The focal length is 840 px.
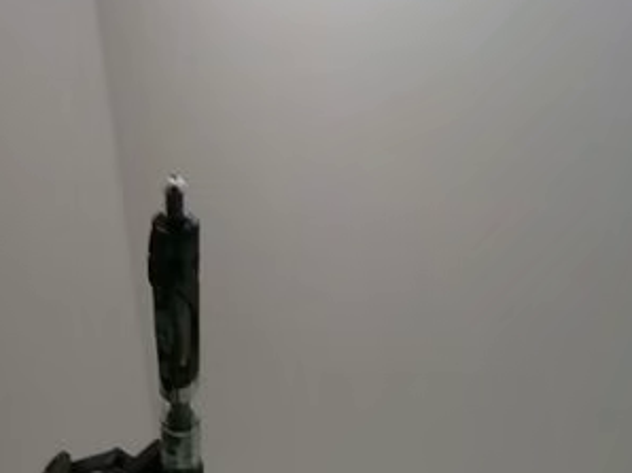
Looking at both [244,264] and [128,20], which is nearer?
[244,264]

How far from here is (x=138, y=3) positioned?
96.2 cm

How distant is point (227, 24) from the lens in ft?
2.776

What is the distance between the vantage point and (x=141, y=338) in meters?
1.025

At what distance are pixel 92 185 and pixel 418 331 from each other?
46.2 centimetres

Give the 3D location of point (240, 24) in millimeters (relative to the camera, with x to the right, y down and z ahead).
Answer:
(-73, -205, 831)

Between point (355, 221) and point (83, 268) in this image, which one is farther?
point (83, 268)

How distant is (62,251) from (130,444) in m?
0.253

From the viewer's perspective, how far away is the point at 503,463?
0.655 meters

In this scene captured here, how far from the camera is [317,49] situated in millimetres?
756

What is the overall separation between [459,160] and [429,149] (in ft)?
0.100

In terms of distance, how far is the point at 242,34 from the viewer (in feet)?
2.726

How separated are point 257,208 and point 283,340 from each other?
0.442ft

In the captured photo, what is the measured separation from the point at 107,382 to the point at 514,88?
2.022ft

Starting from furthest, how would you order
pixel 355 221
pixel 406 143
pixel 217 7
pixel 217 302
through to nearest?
pixel 217 302 > pixel 217 7 > pixel 355 221 > pixel 406 143

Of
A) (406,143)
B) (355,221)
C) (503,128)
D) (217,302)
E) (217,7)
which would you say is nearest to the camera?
(503,128)

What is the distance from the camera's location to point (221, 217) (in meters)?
0.893

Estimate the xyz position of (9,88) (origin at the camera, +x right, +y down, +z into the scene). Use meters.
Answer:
(-0.328, -0.158, 0.911)

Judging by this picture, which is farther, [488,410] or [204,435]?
[204,435]

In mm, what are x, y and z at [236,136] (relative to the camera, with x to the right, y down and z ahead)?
(-80, -99, 856)

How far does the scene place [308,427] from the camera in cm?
82.7

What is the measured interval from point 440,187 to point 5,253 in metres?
0.496

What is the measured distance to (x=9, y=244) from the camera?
90.9 cm
